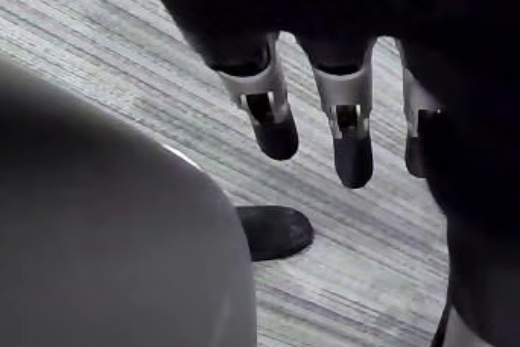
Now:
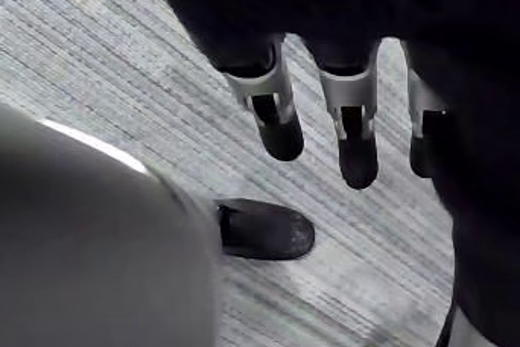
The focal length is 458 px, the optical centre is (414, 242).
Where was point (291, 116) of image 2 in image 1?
on the gripper
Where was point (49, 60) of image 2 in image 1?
hidden
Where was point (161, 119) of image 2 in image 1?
hidden
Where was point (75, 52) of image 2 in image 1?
hidden
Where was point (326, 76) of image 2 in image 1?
on the gripper
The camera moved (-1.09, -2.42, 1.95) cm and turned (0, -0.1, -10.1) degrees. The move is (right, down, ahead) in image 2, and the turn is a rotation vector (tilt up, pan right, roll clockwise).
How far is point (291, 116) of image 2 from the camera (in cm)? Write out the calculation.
Match in image 1: it moves with the camera, so can't triangulate
Estimated depth ~ 16.5 cm
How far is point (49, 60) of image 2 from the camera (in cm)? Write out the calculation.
Match in image 1: hidden, so can't triangulate
Estimated depth ~ 47.8 cm
